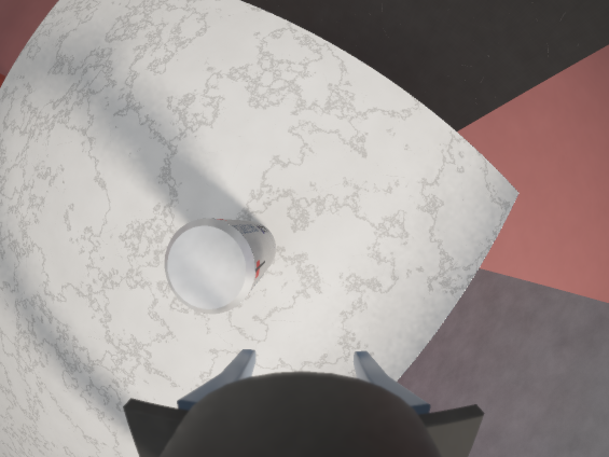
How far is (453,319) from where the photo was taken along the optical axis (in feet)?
2.27

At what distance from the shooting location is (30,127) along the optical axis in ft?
0.90

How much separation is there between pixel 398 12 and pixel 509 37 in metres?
0.23

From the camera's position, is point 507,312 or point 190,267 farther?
point 507,312

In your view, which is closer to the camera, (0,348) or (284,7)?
(0,348)

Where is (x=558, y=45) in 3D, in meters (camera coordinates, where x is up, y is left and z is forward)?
(0.288, -0.395, 0.265)

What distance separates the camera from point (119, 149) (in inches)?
10.94

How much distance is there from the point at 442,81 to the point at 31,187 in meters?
0.81

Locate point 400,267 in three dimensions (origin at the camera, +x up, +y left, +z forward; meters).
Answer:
(-0.039, -0.097, 0.282)

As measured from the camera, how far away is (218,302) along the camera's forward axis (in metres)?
0.15

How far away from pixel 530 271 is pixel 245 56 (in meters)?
1.27

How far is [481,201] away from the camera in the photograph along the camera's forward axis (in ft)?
0.93

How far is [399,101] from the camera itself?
28.0cm

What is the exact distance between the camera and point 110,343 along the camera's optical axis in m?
0.28

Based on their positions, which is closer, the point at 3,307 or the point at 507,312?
the point at 3,307

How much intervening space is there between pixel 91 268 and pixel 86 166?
4.87 inches

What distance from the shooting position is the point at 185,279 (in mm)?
147

